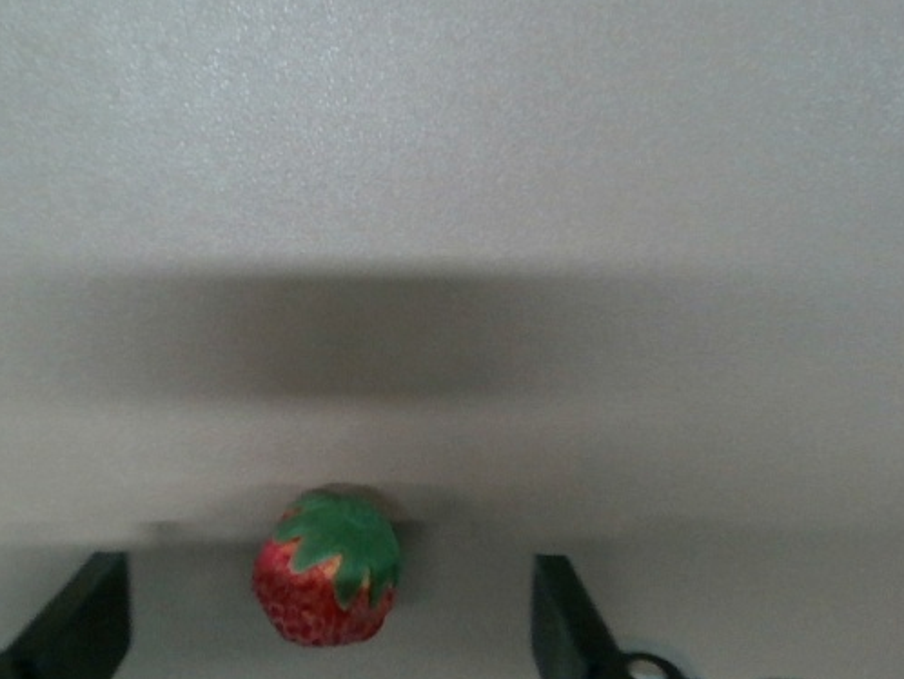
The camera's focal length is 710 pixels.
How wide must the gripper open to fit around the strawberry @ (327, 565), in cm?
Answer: 3.0cm.
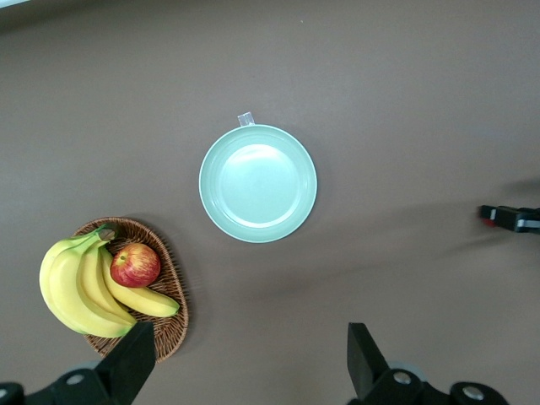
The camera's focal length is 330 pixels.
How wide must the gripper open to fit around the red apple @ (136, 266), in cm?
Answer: 7.6cm.
